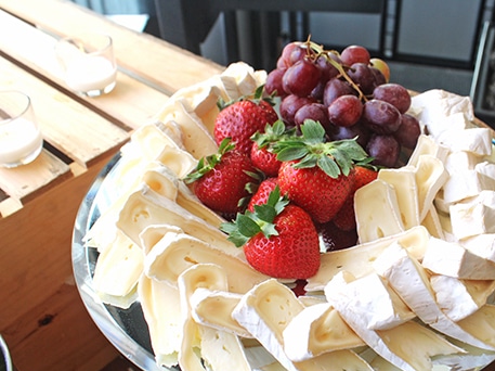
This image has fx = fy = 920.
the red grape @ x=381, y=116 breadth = 2.2 centimetres
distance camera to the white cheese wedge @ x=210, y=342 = 55.7 centimetres
